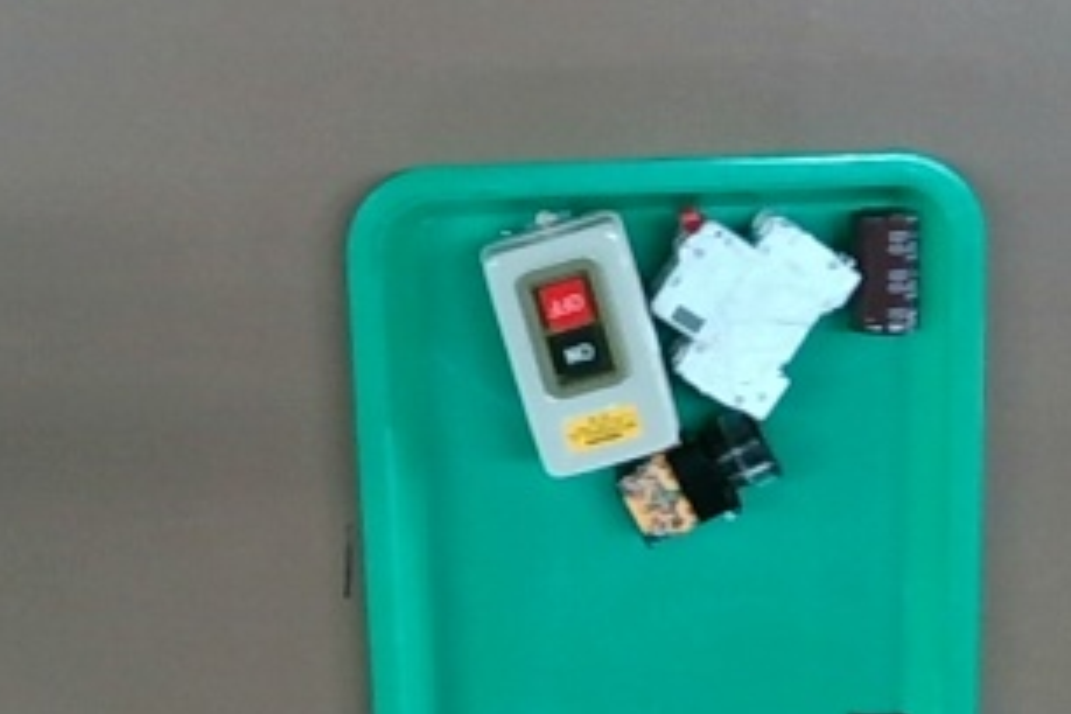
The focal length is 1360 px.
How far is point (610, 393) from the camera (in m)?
0.54
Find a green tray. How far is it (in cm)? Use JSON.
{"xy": [607, 708], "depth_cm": 61.9}
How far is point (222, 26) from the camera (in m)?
0.57
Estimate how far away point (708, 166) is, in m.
0.56
